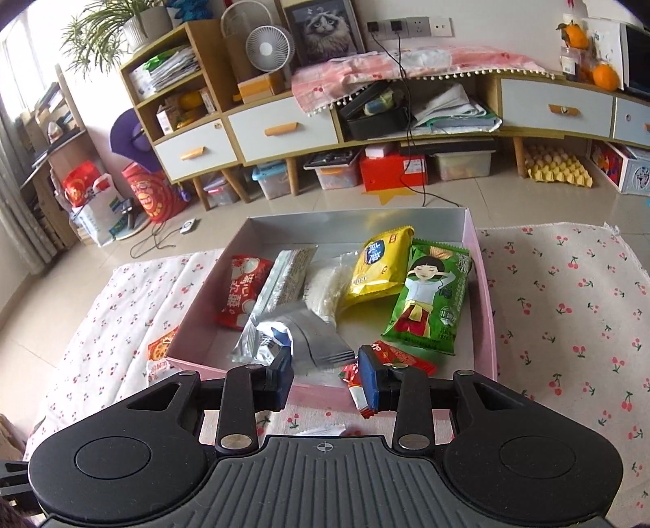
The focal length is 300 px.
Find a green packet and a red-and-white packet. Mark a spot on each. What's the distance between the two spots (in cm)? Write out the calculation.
Green packet: at (430, 303), depth ≈ 20.4 cm
Red-and-white packet: at (251, 272), depth ≈ 29.8 cm
Gap across the image ≈ 14.9 cm
Depth gap = 29.8 - 20.4 = 9.4 cm
Straight-line distance = sqrt(gap across the image^2 + depth gap^2) = sqrt(14.9^2 + 9.4^2) = 17.6 cm
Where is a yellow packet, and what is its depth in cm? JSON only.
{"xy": [380, 270], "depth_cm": 25.2}
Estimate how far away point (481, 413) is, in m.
0.062
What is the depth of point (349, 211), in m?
0.314
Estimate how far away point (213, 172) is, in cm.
116.5
